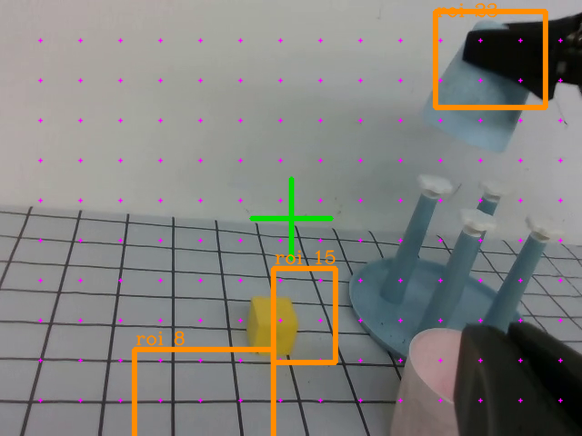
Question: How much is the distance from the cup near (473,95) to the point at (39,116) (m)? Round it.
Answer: Roughly 0.37 m.

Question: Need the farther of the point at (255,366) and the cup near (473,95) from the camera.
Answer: The point at (255,366).

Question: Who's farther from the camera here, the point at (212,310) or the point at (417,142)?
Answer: The point at (417,142).

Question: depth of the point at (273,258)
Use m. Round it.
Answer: Roughly 0.55 m.

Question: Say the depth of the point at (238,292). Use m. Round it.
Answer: Roughly 0.50 m.

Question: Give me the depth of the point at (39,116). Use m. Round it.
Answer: Roughly 0.50 m.

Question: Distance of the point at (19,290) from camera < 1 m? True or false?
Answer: True.

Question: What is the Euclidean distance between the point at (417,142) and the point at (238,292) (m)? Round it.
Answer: Roughly 0.26 m.

